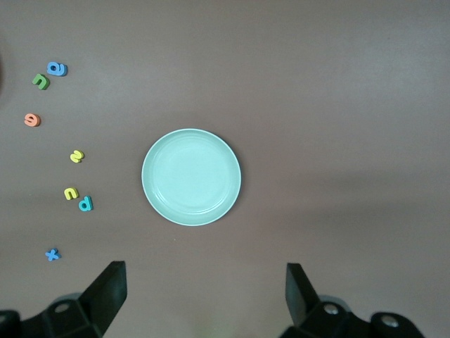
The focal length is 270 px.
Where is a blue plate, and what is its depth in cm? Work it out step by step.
Pixel: (191, 170)
Edge pixels: (142, 177), (240, 177)
Size in pixels = 240 - 142 = 98 px
Physical size ~ 19.9 cm
Depth = focal length * physical size / size in pixels = 270 * 19.9 / 98 = 54.8 cm
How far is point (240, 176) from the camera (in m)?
0.554
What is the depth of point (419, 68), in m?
0.515
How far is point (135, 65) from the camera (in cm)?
53.0
